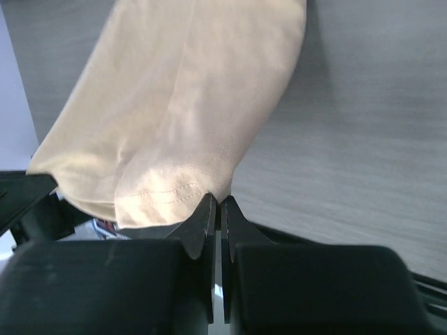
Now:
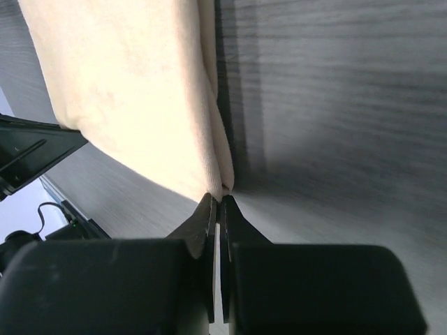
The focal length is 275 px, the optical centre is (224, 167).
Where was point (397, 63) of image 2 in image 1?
out of view
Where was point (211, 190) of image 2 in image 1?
moved
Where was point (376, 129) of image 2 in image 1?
out of view
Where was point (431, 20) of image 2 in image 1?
out of view
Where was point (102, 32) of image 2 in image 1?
out of view
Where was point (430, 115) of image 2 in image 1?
out of view
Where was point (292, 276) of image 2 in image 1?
on the gripper
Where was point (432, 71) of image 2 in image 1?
out of view
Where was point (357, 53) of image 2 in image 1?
out of view
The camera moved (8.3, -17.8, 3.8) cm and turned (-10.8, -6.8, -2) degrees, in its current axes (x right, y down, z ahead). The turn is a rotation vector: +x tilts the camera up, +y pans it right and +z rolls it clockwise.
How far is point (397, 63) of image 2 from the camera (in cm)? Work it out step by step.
In image 1: out of view, so can't triangulate
Estimated depth: about 7.7 cm
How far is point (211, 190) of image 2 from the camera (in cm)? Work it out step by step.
In image 1: it moved, so can't triangulate
Estimated depth: about 14.0 cm
